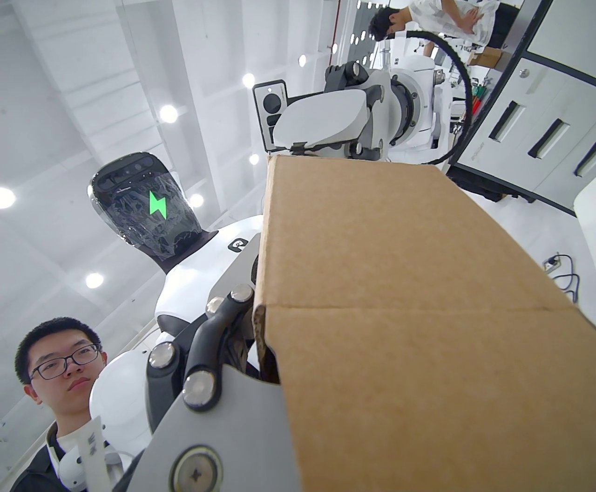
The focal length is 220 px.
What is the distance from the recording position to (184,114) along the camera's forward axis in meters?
3.80

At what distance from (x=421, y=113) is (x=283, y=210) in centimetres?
22.1

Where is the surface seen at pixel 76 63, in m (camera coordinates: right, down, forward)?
(-2.871, -2.362, 2.703)

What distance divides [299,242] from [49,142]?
14.256ft

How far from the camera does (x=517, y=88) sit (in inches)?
22.15

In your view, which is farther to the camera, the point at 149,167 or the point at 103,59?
the point at 103,59

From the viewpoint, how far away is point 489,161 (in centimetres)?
73.9

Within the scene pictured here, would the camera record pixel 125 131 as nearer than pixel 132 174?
No

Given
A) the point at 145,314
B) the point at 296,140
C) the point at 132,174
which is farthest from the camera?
the point at 145,314

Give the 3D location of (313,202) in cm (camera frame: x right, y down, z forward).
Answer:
(0.8, -1.3, 8.5)

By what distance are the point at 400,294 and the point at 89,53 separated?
464.2cm

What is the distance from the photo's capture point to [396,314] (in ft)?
0.20

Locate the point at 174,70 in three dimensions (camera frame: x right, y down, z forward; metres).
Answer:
(-1.902, -2.756, 3.507)

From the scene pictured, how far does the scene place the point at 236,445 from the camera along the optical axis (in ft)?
0.16

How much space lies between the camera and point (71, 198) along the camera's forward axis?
3.07 metres

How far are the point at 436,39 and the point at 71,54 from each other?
4505mm

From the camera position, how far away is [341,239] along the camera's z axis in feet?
0.24

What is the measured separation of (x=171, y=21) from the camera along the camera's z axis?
309.5 centimetres

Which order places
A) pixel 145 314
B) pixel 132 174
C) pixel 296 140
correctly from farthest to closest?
1. pixel 145 314
2. pixel 132 174
3. pixel 296 140

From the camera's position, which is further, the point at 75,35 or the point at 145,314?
the point at 145,314

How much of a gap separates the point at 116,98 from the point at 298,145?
451.3cm

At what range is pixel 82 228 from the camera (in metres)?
3.27

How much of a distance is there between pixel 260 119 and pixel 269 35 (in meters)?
5.62
